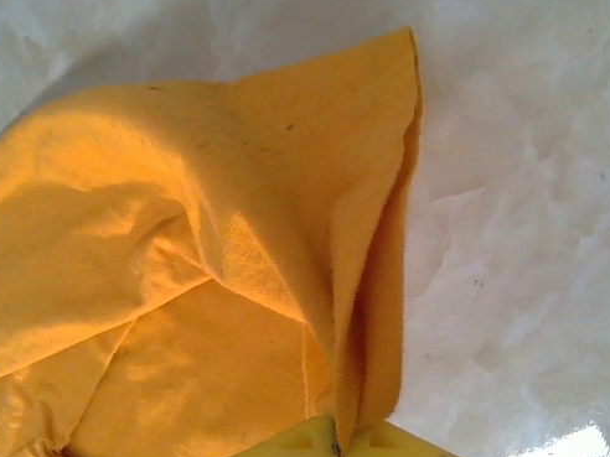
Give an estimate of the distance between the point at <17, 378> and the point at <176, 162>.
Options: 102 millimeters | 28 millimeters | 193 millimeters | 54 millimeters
193 millimeters
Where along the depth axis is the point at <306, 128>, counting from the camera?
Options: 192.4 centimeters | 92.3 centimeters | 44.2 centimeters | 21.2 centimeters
21.2 centimeters
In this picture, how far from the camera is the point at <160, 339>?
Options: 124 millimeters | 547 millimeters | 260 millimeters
260 millimeters
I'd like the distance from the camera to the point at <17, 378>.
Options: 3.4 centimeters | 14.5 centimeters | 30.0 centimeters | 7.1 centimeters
30.0 centimeters
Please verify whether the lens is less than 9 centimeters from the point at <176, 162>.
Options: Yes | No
No
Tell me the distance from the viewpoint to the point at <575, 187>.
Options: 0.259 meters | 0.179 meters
0.179 meters
